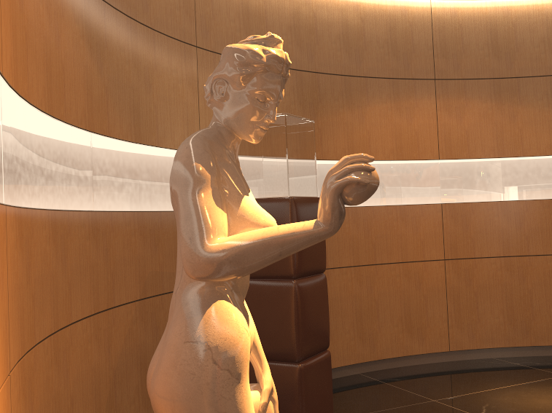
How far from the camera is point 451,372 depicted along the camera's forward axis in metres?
5.60

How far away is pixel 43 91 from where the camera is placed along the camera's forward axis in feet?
8.65

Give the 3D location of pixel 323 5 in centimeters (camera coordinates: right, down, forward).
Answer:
(41, -173, 555)

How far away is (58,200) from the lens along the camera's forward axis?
111 inches

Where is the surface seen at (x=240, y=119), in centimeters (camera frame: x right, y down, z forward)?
(-9, -21, 159)

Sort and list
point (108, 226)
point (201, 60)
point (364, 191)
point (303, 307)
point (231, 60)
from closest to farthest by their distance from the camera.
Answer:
point (364, 191), point (231, 60), point (108, 226), point (303, 307), point (201, 60)

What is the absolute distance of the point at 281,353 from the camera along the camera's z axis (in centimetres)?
383

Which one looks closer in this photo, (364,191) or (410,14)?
(364,191)

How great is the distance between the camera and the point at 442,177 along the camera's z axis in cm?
599

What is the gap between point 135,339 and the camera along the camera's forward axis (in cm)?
368

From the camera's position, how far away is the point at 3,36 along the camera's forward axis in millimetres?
2009

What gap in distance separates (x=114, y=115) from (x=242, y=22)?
5.86 ft

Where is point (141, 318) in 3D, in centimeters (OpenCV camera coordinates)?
(-78, 65, 375)

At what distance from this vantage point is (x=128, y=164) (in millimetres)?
3691

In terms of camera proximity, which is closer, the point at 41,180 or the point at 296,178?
the point at 41,180

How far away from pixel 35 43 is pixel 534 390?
4.29 m

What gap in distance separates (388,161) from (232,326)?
4.61 m

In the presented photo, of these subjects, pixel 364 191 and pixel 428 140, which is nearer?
pixel 364 191

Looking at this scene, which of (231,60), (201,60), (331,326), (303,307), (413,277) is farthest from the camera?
(413,277)

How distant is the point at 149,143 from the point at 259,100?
2466mm

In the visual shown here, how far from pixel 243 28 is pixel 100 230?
2307 mm

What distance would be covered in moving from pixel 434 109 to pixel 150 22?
3013mm

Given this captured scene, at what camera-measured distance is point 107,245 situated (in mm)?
3391
